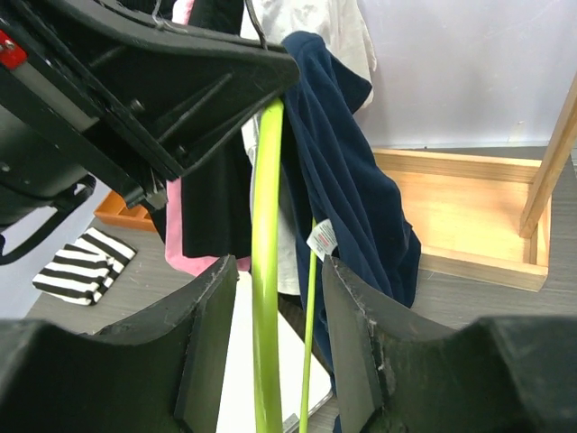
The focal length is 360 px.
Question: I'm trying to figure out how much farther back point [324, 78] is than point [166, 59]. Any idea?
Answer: around 5.0 inches

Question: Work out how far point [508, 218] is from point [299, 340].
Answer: around 16.7 inches

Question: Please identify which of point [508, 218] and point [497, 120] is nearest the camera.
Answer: point [508, 218]

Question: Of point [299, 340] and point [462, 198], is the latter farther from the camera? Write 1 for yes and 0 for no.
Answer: 1

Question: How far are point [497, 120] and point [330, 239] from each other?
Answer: around 26.2 inches

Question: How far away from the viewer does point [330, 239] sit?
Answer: around 9.9 inches

